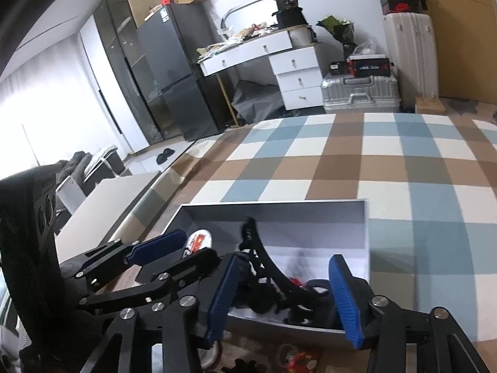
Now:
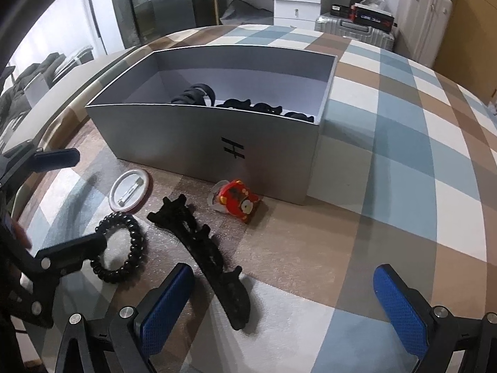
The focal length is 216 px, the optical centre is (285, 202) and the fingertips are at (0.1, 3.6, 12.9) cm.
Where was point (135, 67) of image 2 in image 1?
[171, 224]
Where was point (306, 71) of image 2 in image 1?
[340, 219]
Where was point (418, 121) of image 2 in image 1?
[452, 206]
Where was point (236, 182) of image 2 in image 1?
[300, 354]
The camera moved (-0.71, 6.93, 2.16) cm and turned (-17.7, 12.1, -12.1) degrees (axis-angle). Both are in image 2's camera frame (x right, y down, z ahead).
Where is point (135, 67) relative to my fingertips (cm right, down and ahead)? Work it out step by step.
Match in image 1: (171, 224)
Lens distortion: too large to triangulate
Depth by eye ~ 13.5 cm
Right of the camera ~ -14.0 cm
Down from the camera ~ -12.6 cm
Offset = (right, down, depth) - fingertips = (-14.0, -12.6, 13.5) - (0.1, 3.6, 12.9) = (-14.1, -16.2, 0.6) cm
Between the fingers? no
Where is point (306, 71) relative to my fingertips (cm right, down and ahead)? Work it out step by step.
Match in image 1: (340, 219)
Lens distortion: too large to triangulate
Depth by eye ~ 14.4 cm
Right of the camera ~ 1.6 cm
Down from the camera ~ -10.1 cm
Offset = (right, down, depth) - fingertips = (1.6, -10.1, 14.4) - (0.1, 3.6, 12.9) = (1.5, -13.7, 1.5) cm
Between the fingers? no
